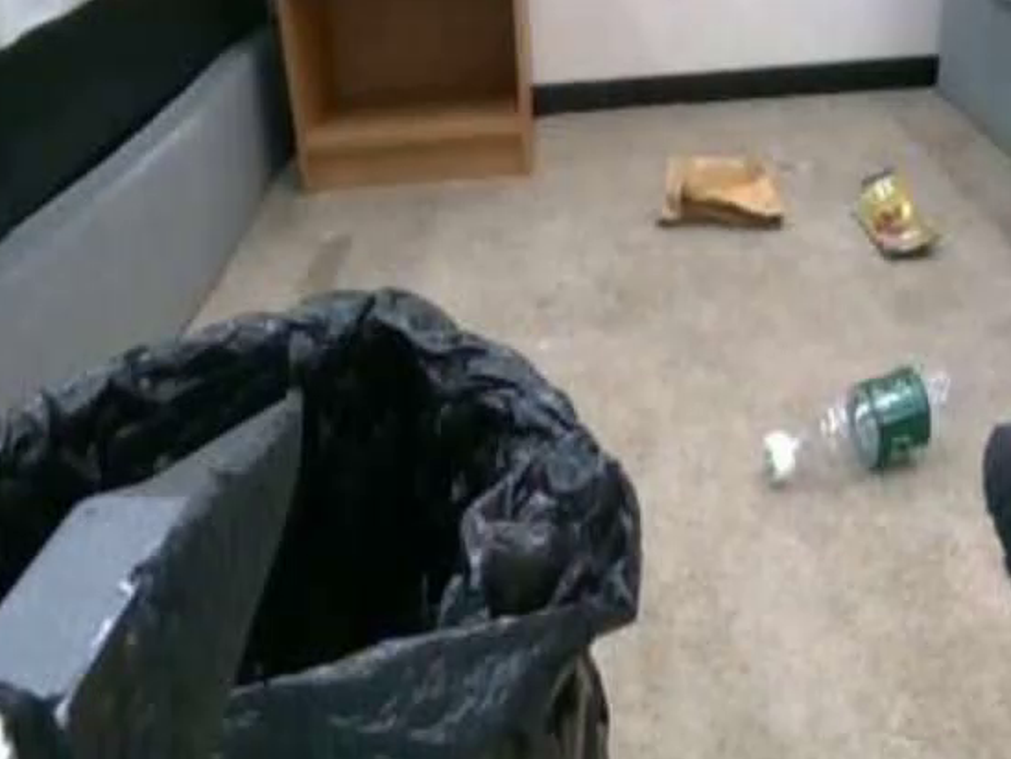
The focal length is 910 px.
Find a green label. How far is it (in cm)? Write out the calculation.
Location: (890, 409)
Edge pixels: (852, 431), (928, 406)
Apparent span = √((928 - 852)² + (431 - 406)²) = 80 px
Physical span ≈ 7.0 cm
Distance = focal length × physical span / apparent span = 910 × 7.0 / 80 = 79.6 cm
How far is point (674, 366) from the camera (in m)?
1.03
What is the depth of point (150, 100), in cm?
116.2
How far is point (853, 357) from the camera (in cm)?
102.8
